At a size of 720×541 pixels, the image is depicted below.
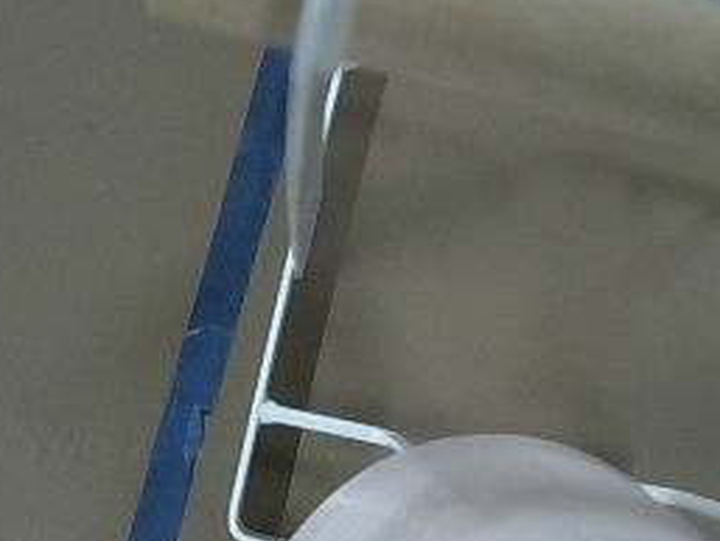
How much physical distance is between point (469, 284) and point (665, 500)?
0.207ft

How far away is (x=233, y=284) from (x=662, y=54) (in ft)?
0.589

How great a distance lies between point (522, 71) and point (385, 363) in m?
0.171

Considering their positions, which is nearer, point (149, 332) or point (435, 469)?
point (435, 469)

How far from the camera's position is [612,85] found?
11.0 centimetres

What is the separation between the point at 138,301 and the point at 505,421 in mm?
83

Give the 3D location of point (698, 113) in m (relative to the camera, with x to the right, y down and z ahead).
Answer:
(0.029, -0.013, 0.110)

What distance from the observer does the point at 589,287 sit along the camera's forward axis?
0.921 ft

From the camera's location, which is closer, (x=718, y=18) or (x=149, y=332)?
(x=718, y=18)

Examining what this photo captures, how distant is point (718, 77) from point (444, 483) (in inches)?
2.96

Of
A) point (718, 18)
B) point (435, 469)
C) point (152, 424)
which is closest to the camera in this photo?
point (718, 18)

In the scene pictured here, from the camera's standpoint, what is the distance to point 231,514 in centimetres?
27.1

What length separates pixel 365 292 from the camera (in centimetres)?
27.9

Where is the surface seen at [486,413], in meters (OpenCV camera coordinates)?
(0.027, 0.031, 0.277)

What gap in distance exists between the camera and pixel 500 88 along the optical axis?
0.113 metres

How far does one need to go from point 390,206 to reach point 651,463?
3.13 inches

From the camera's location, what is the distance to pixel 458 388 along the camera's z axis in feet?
0.910

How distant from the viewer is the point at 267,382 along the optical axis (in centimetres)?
27.4

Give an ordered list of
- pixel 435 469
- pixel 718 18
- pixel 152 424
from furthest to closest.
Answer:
1. pixel 152 424
2. pixel 435 469
3. pixel 718 18

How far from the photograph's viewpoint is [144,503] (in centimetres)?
27.3

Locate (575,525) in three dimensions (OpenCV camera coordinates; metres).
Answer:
(0.022, 0.026, 0.132)

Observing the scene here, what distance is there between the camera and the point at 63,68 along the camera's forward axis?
283mm
